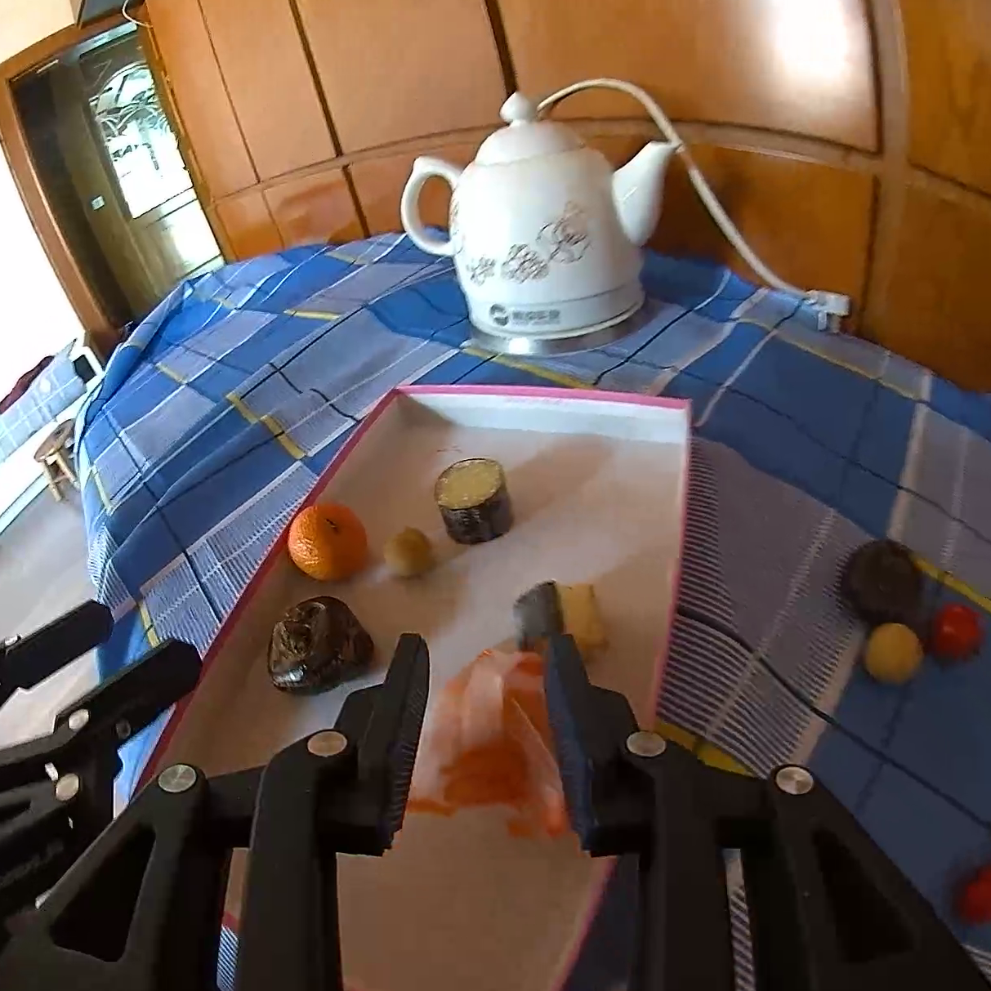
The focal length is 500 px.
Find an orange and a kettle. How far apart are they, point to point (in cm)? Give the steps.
Orange: at (325, 538), depth ≈ 23.2 cm
Kettle: at (547, 229), depth ≈ 29.8 cm
Offset across the image ≈ 23.6 cm
Depth offset = 29.8 − 23.2 = 6.6 cm
Straight-line distance = √(offset across the image² + depth offset²) = √(23.6² + 6.6²) = 24.5 cm
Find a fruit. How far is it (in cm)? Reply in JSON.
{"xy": [893, 657], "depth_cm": 15.1}
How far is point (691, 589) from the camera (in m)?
0.209
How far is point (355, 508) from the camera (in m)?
0.283
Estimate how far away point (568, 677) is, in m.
0.101
